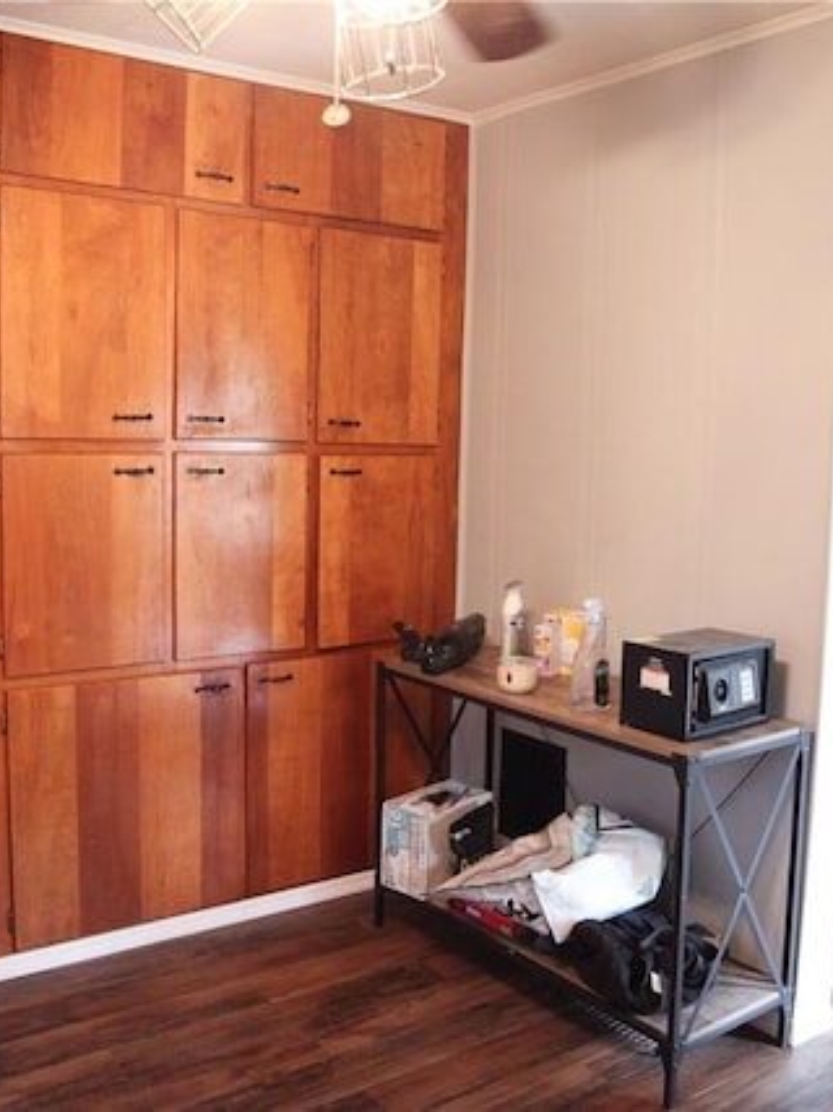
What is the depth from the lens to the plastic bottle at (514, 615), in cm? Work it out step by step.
Opposite edges: (513, 581), (515, 657)
Actual size across the view ≈ 23.3 cm
Apparent size = √((515 − 513)² + (657 − 581)²) = 76 px
Focal length ≈ 1110 px
Depth = focal length × actual size / apparent size = 1110 × 23.3 / 76 = 340.3 cm
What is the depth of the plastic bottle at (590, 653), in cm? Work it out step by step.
Opposite edges: (597, 598), (583, 707)
Actual size across the view ≈ 30.5 cm
Apparent size = √((597 − 583)² + (707 − 598)²) = 110 px
Depth = focal length × actual size / apparent size = 1110 × 30.5 / 110 = 307.8 cm
